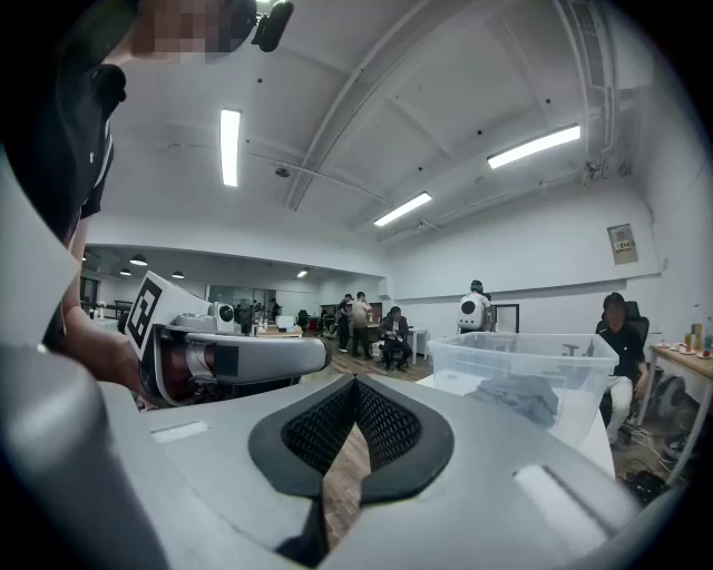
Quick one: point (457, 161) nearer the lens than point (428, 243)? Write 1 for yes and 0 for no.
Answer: 1
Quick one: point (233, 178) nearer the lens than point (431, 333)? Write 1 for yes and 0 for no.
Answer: 1
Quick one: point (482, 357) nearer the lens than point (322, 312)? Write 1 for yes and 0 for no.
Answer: 1
